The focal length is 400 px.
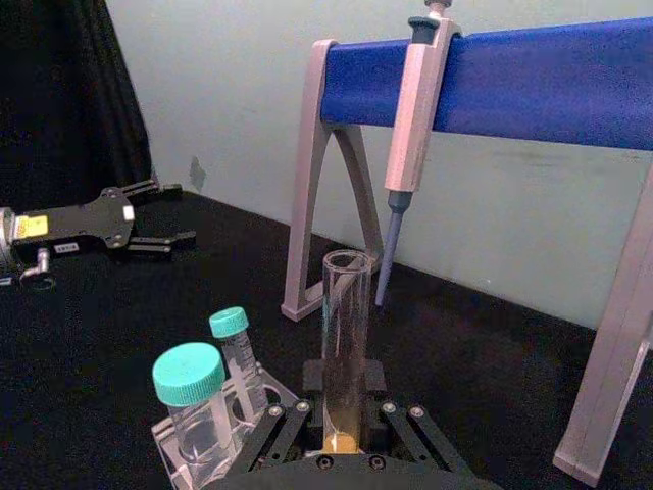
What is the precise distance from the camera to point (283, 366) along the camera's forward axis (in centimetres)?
37.2

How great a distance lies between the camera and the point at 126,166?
3.102ft

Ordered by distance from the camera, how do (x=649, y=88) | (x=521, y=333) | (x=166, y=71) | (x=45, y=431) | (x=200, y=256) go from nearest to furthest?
(x=649, y=88)
(x=45, y=431)
(x=521, y=333)
(x=200, y=256)
(x=166, y=71)

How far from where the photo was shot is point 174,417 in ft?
0.663

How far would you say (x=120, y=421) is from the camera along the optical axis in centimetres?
32.4

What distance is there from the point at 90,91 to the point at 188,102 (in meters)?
0.279

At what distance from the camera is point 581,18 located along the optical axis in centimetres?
31.7

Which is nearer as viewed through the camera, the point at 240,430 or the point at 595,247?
the point at 240,430

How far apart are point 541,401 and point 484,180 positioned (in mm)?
218

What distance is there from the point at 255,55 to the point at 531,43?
0.443 m

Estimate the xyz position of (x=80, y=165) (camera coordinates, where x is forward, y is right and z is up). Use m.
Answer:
(0.923, -0.564, 0.184)

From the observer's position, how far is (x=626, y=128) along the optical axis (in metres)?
0.221

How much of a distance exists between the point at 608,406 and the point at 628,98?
0.181 meters

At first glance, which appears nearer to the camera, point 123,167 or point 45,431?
point 45,431

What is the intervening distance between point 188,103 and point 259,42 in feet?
0.849

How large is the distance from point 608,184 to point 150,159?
939mm

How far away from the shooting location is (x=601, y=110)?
0.227 metres

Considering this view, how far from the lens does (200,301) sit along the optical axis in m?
0.484

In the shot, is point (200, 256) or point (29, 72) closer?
point (200, 256)

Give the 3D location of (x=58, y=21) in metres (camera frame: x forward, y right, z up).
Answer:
(0.826, -0.550, 0.463)

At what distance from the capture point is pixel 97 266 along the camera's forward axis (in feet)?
1.917

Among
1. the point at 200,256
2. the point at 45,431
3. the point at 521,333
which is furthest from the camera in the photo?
the point at 200,256

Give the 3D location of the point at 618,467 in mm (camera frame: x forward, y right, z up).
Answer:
(266, 197, -148)
